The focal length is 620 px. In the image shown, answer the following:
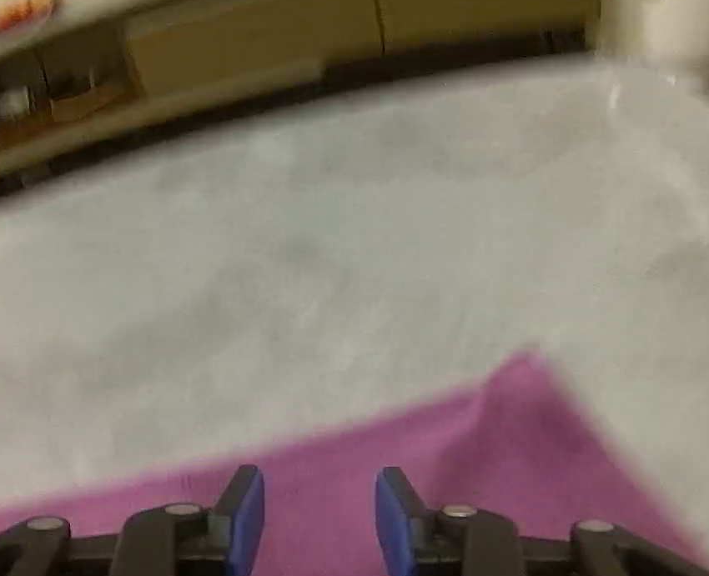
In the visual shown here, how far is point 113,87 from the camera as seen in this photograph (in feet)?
4.758

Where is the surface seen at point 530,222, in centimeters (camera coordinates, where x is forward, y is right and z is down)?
(32.5, 9.4, -3.6)

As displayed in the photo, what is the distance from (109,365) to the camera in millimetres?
288

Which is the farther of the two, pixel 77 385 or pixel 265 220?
pixel 265 220

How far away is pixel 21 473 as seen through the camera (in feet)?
0.797

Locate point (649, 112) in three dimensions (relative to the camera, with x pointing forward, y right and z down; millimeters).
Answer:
(411, 217, -134)

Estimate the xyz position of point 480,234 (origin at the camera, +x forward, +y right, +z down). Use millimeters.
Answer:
(324, 66, -29)

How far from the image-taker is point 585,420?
22.4cm

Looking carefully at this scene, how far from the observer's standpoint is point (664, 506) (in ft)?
0.628

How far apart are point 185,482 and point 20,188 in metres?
1.622

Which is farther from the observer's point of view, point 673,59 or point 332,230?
point 673,59

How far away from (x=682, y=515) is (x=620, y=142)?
0.270 m

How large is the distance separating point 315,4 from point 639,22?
832 millimetres

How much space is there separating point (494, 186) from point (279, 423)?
0.640 feet

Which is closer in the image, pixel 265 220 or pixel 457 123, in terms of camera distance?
pixel 265 220

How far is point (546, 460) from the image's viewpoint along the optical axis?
21.3cm

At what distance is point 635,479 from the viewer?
0.202 m

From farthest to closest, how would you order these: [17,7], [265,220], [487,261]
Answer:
[17,7] → [265,220] → [487,261]

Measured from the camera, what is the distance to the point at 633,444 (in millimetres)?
214

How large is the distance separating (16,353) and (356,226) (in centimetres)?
20.3

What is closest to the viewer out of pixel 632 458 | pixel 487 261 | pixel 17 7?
pixel 632 458

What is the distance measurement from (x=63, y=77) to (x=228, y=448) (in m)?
1.611

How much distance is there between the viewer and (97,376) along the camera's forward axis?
0.930ft
